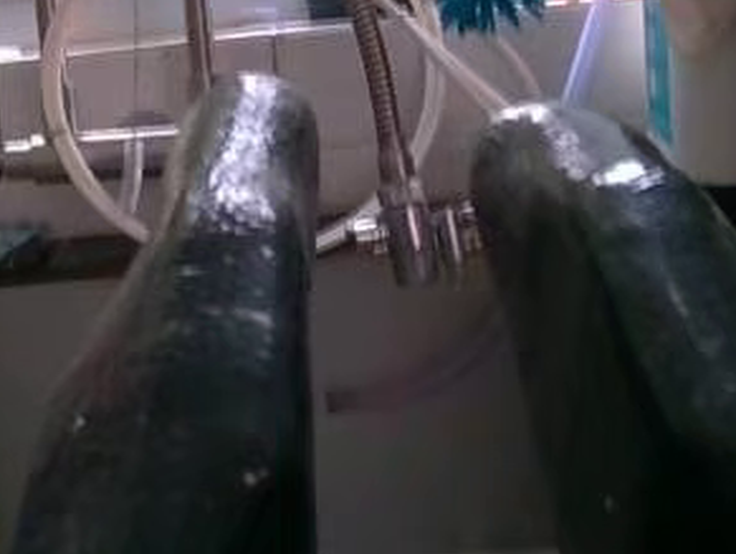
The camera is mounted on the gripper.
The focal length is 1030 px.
* **lens-to-spot at (653, 347) distance:** 66 mm
* **distance from the spot at (284, 6) to the spot at (67, 54):** 168 mm
* **camera range to the spot at (284, 6):** 730 mm
* **the spot at (653, 347) to the spot at (74, 26) dist:** 653 mm
* **point-to-point distance the spot at (446, 256)–the spot at (679, 107):** 162 mm
* **the spot at (600, 294) depth value:** 70 mm
